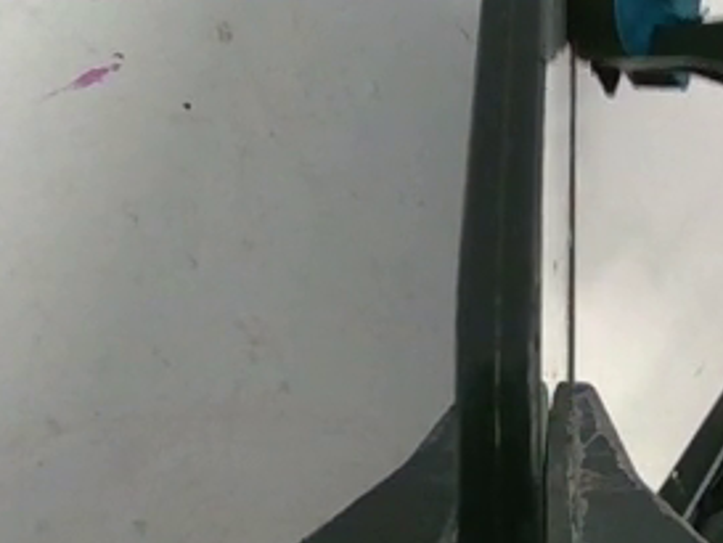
how far is it the surface at (705, 133) to the surface at (369, 382)
(Unit: cm) A rough figure will do.
25 centimeters

How far does the camera sit from the surface at (231, 205) in cm? A rough figure will do.
28 centimeters

The surface at (631, 252) — depth in cm? A rough figure will do.
41 centimeters

For this image, is the surface at (705, 133) less than 110 centimeters away from the camera?
yes

Distance of the surface at (117, 417) from the lens in cm? A rough figure will do.
25 centimeters

Which is closest to the camera between the surface at (589, 123) and the surface at (369, 382)?
the surface at (369, 382)

